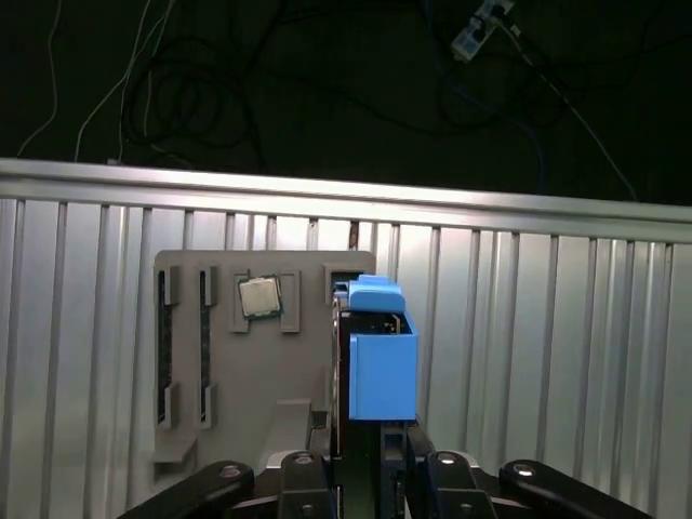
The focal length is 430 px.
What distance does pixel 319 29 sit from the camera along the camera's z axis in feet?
4.048

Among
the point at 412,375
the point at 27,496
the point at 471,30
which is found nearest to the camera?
the point at 412,375

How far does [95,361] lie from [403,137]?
3.461 feet

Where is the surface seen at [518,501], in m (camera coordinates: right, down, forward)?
(0.043, 0.059, 0.106)

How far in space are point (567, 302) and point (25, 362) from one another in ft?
1.720

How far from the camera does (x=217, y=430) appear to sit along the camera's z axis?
400 mm

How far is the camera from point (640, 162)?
128.6 cm

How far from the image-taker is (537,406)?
1.374ft

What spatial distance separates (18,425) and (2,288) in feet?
0.429

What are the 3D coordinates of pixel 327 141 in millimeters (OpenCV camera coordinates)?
(-56, -363, 1247)

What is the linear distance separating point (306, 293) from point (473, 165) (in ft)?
3.331

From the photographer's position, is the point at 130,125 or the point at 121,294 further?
the point at 130,125

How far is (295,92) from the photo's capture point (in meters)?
1.239

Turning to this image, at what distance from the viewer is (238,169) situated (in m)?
1.242

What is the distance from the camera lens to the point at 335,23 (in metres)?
1.234

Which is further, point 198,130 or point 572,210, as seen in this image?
point 198,130

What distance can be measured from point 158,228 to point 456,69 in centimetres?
112.9

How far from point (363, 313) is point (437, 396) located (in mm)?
311

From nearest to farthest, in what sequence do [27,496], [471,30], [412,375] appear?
[412,375], [27,496], [471,30]

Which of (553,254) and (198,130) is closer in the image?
(553,254)

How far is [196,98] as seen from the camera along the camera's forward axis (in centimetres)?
123.4

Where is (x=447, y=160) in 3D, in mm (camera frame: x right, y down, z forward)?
(299, -311, 1265)

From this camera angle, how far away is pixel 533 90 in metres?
1.266
